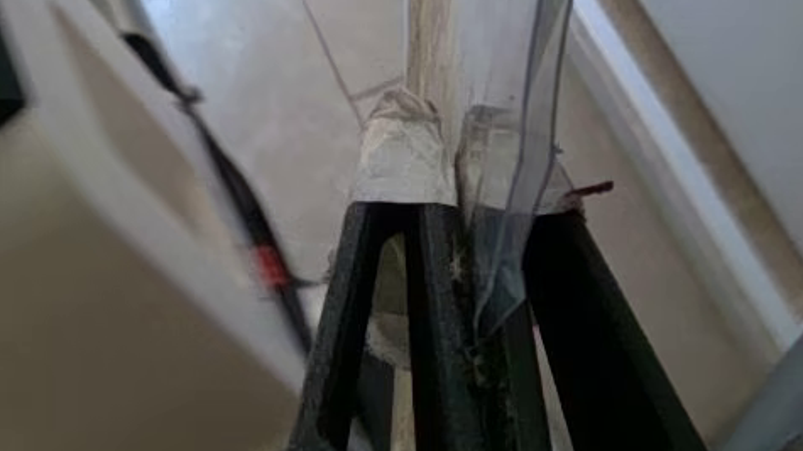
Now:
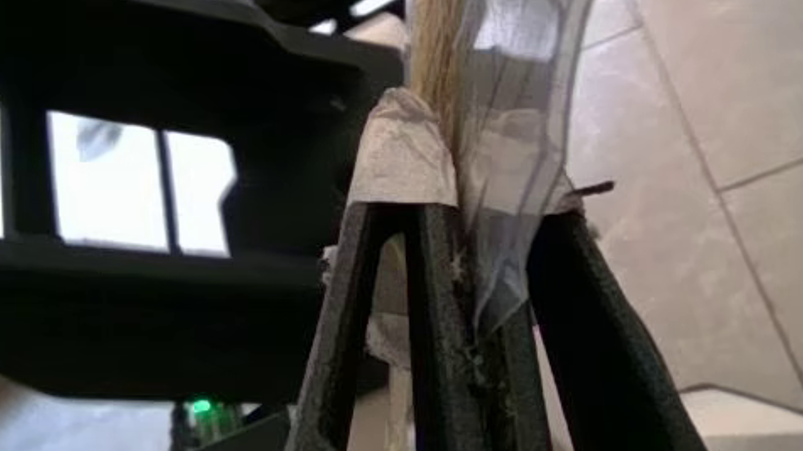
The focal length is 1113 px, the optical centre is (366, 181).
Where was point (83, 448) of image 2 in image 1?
out of view
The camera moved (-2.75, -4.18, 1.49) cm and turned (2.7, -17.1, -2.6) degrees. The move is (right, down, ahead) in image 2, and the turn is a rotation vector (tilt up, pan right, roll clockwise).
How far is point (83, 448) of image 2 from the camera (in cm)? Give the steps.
Match in image 1: out of view, so can't triangulate
Depth ≈ 158.4 cm
